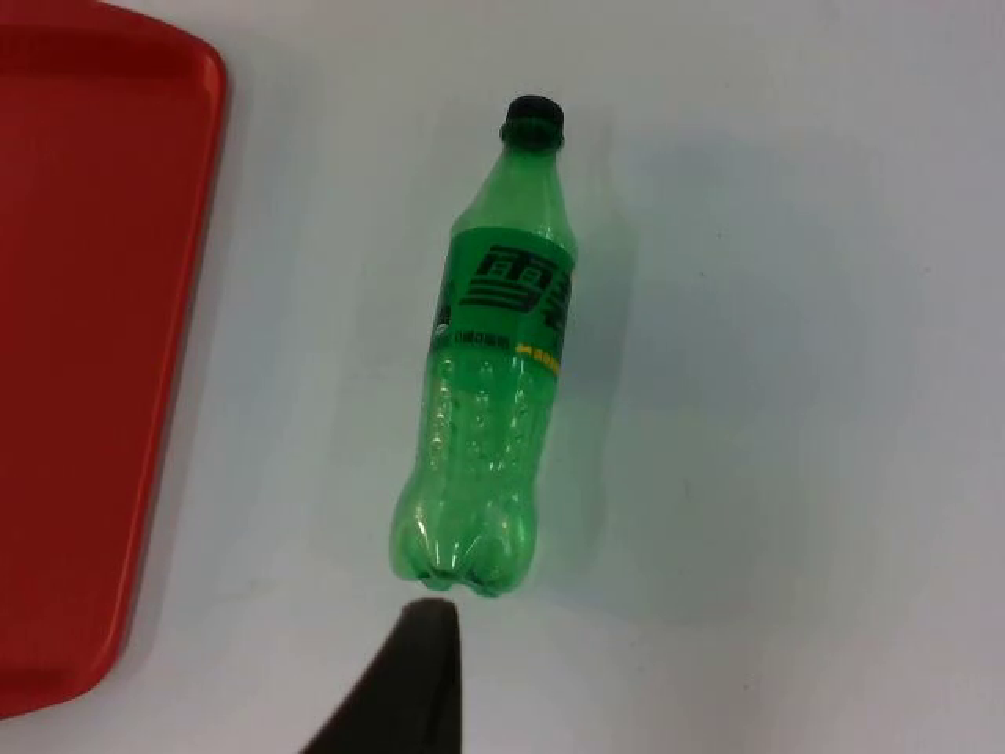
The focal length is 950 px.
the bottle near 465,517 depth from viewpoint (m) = 0.395
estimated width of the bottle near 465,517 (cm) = 5.8
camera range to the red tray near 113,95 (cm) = 53.8
